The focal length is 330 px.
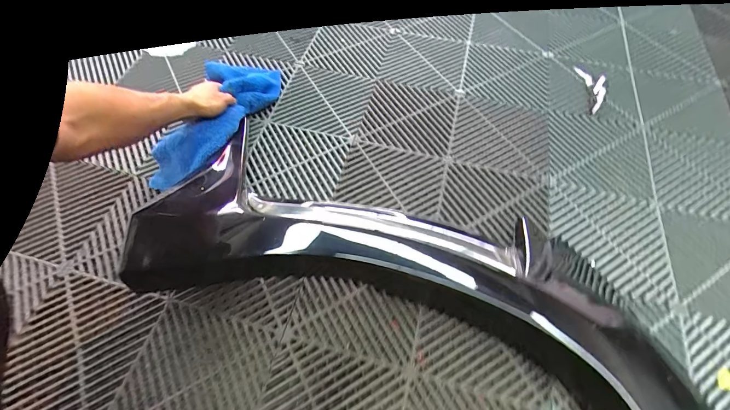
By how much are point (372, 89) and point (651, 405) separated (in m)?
0.753

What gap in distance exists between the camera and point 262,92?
2.488 feet

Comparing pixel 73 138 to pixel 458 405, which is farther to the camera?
pixel 458 405

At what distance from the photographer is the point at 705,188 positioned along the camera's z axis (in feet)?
2.081

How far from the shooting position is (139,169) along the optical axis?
0.666 metres

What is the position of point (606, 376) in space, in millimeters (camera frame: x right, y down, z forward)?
(289, 206, 392)

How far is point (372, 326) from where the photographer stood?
1.698 feet

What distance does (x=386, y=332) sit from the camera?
514 mm

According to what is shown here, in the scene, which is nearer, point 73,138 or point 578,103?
point 73,138

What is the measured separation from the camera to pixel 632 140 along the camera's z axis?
0.690m

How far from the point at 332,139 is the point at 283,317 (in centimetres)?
37.7

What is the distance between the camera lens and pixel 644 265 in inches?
22.01

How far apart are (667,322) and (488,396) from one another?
31.2 cm

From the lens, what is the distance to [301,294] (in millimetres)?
542

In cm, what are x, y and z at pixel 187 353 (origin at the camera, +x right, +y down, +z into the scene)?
(-26.7, 22.4, 49.3)

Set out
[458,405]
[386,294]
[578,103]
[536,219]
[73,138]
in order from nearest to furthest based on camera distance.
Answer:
1. [73,138]
2. [458,405]
3. [386,294]
4. [536,219]
5. [578,103]

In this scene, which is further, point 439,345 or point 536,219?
point 536,219

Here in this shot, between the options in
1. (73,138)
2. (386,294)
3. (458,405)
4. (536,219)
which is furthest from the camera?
(536,219)

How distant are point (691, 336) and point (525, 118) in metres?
0.477

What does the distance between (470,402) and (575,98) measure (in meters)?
0.678

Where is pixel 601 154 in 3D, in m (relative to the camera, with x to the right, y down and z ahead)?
(0.488, -0.103, 0.674)

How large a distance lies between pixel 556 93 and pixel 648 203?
309 millimetres

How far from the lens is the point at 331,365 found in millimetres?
488
